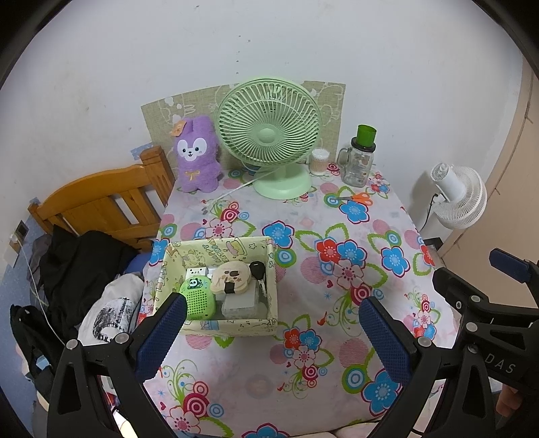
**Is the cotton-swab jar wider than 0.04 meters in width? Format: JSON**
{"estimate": true}

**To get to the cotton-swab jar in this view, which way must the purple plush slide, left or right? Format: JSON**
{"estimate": "right"}

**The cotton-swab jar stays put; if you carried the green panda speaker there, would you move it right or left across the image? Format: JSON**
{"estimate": "right"}

